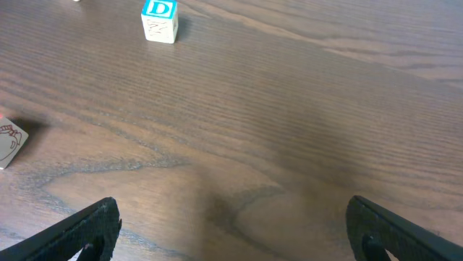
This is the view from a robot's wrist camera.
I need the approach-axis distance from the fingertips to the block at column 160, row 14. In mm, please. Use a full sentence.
The fingertips would come level with the block at column 160, row 14 after a forward move of 177mm.

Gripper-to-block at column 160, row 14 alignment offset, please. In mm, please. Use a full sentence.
Before approaching the block at column 160, row 14, the arm must first move 67mm to the left and 79mm up.

